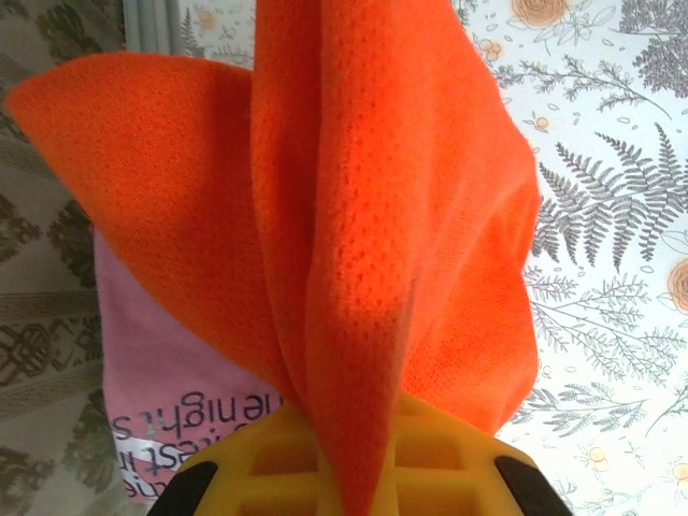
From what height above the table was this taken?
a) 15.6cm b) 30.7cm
b
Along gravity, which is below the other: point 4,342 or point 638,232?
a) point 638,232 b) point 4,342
a
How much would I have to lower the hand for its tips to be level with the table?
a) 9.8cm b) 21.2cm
b
